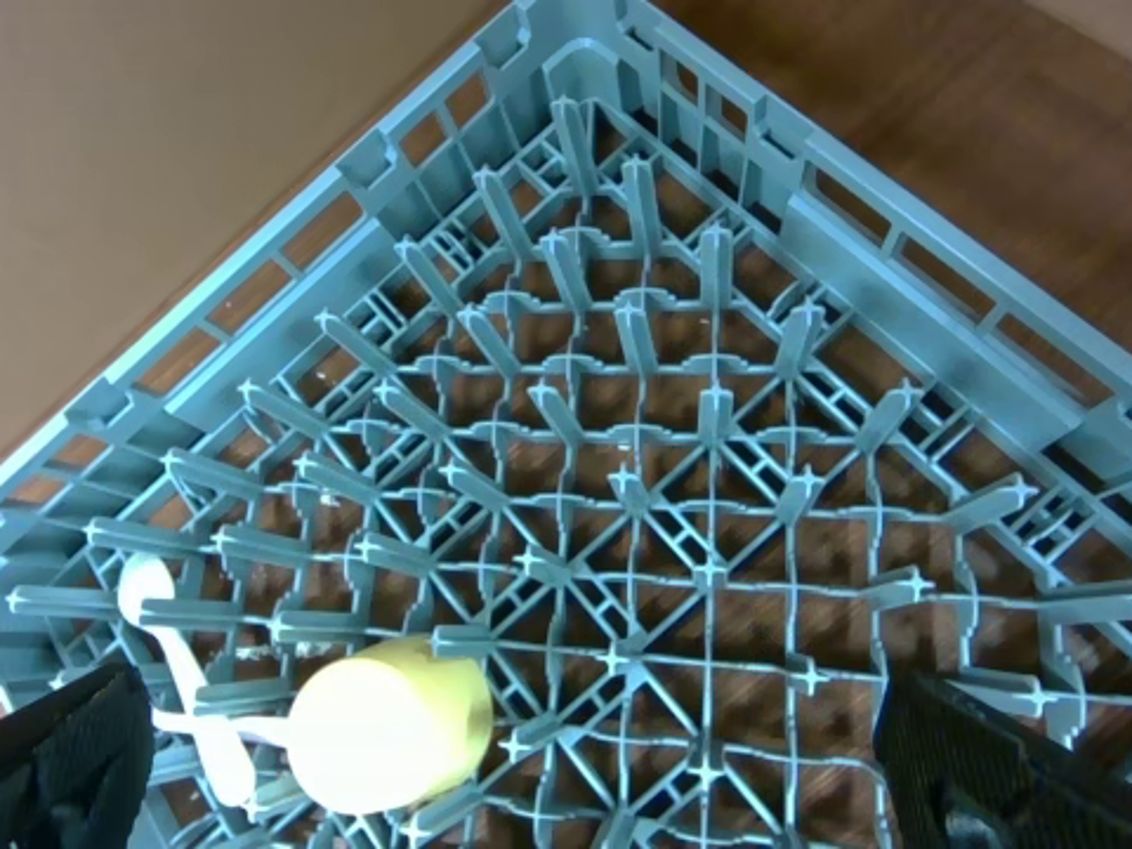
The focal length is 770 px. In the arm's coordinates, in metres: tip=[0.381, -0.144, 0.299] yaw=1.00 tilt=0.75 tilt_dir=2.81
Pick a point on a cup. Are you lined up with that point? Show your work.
Cup: at (385, 725)
Going straight down, the gripper lands at: (645, 671)
Gap right in the picture ~ -0.095 m
Gap up in the picture ~ -0.019 m
Picture right, in the arm's axes = (cos(yaw), sin(yaw)) = (cos(1.00), sin(1.00)) = (0.540, 0.841)
Picture up, in the arm's axes = (-sin(yaw), cos(yaw)) = (-0.841, 0.540)
Move = gap right * picture right + gap up * picture up = -0.095 * (0.540, 0.841) + (-0.019) * (-0.841, 0.540) = (-0.035, -0.090) m
Target = tip + move = (0.381, -0.144) + (-0.035, -0.090) = (0.346, -0.234) m
Length of the move = sqrt((-0.035)**2 + (-0.090)**2) = 0.097 m
Lined up (within 0.02 m)? 0.097 >= 0.02, so no
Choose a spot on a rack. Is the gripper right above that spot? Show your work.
Rack: at (713, 472)
Going straight down, the gripper lands at: (645, 671)
Gap right in the picture ~ 0.037 m
Gap up in the picture ~ 0.092 m
Picture right, in the arm's axes = (cos(yaw), sin(yaw)) = (cos(1.00), sin(1.00)) = (0.540, 0.841)
Picture up, in the arm's axes = (-sin(yaw), cos(yaw)) = (-0.841, 0.540)
Move = gap right * picture right + gap up * picture up = 0.037 * (0.540, 0.841) + 0.092 * (-0.841, 0.540) = (-0.057, 0.081) m
Target = tip + move = (0.381, -0.144) + (-0.057, 0.081) = (0.324, -0.063) m
Length of the move = sqrt((-0.057)**2 + 0.081**2) = 0.099 m
Lined up (within 0.02 m)? 0.099 >= 0.02, so no
